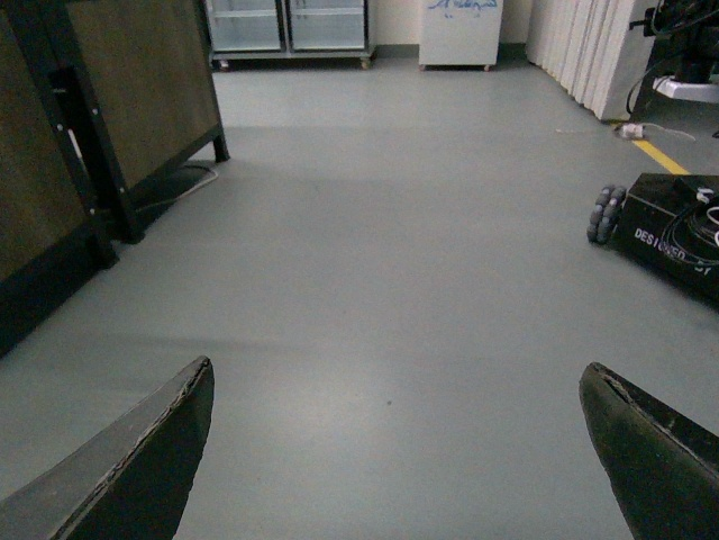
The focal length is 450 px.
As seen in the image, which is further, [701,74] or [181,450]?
[701,74]

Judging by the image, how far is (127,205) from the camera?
1170 millimetres

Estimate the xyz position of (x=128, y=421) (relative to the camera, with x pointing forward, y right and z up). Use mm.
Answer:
(76, -40, -25)

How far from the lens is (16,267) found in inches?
34.64

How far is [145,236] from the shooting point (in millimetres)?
1275

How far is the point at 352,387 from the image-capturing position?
794mm

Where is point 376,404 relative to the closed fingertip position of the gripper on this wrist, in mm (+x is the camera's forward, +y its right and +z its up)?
(662, 21, -197)

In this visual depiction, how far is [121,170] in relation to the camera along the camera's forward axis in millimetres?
1148

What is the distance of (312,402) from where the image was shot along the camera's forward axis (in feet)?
2.523

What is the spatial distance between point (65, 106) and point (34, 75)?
4.53 inches

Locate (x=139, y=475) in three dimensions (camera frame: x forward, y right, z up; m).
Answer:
(0.071, -0.035, -0.032)

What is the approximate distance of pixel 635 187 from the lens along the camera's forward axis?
3.479 feet

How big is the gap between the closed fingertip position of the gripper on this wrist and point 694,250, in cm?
107.7

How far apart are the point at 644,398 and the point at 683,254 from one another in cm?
106.5

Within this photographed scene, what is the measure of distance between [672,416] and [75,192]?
1190 mm

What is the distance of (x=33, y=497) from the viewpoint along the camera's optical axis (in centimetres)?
6.1

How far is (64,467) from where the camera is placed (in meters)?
0.065

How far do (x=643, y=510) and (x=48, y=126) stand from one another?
1.164 metres

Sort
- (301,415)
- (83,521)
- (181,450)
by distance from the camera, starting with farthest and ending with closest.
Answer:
1. (301,415)
2. (181,450)
3. (83,521)

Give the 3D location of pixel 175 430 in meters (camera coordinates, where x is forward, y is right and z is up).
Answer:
(0.081, -0.033, -0.028)

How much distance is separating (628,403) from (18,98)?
3.694 feet

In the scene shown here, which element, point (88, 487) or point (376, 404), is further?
point (376, 404)

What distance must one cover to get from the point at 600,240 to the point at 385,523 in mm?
912

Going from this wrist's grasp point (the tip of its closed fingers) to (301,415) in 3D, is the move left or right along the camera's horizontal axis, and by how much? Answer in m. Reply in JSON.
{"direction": "left", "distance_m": 0.105}

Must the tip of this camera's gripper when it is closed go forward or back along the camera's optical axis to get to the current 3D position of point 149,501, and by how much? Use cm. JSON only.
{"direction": "back", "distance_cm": 2.6}

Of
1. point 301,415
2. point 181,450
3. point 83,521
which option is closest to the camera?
point 83,521

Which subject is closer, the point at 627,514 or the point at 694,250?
the point at 627,514
